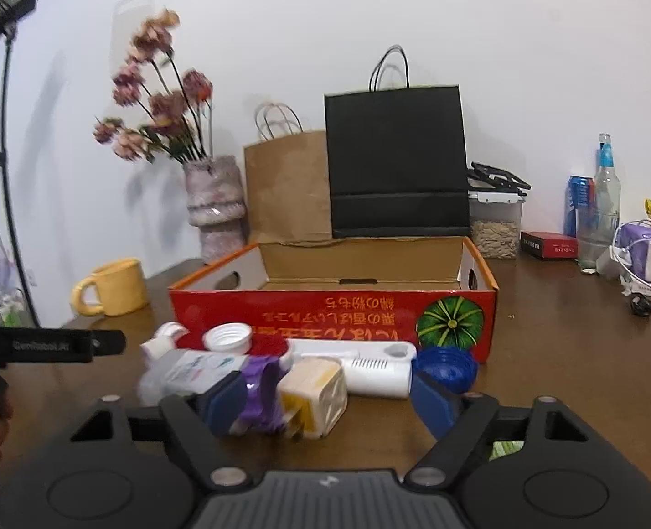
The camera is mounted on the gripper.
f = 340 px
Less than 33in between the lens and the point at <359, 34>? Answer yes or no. Yes
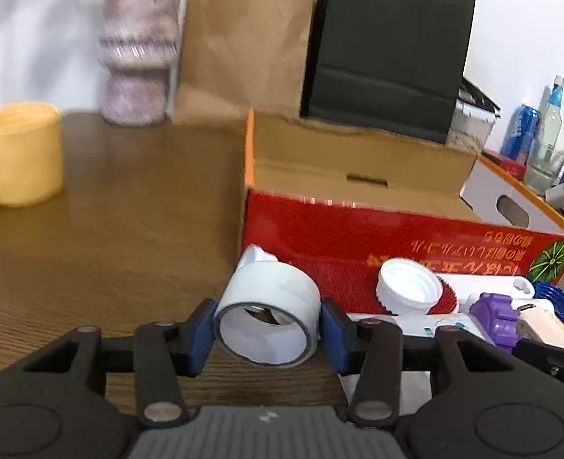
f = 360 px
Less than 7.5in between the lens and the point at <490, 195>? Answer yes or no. No
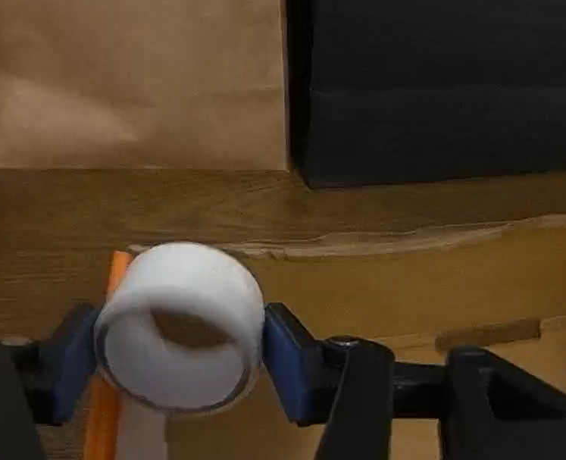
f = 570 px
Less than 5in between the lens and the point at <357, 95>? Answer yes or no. No
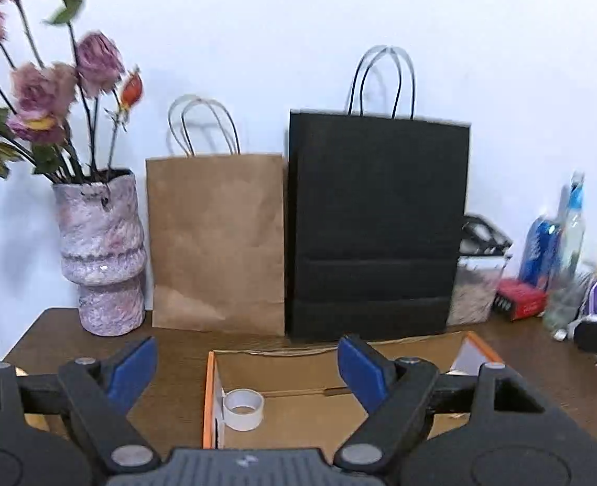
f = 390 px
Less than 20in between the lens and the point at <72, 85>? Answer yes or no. Yes
